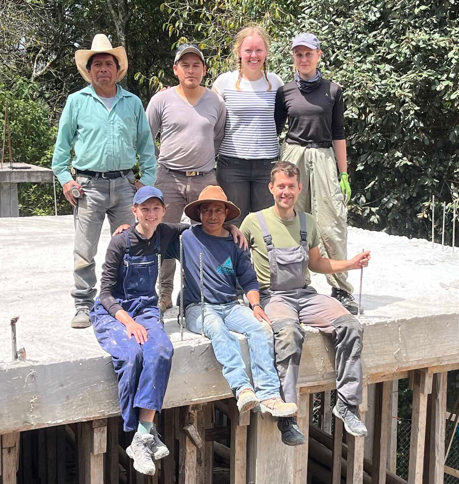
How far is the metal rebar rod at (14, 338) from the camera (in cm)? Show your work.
Edge pixels: (14, 317), (13, 360)
Real size ≈ 25.2 cm
Apparent size = √((14 − 13)² + (360 − 317)²) = 43 px
Focal length ≈ 700 px
Distance from the camera = focal length × real size / apparent size = 700 × 25.2 / 43 = 410.2 cm
